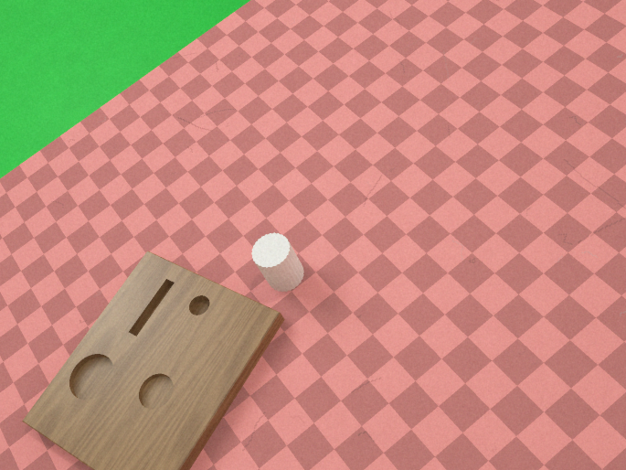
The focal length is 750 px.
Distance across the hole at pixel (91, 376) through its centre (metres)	0.02
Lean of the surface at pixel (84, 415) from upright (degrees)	90
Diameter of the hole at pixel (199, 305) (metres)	0.01
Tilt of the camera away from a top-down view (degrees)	36
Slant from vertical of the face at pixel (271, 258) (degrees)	90
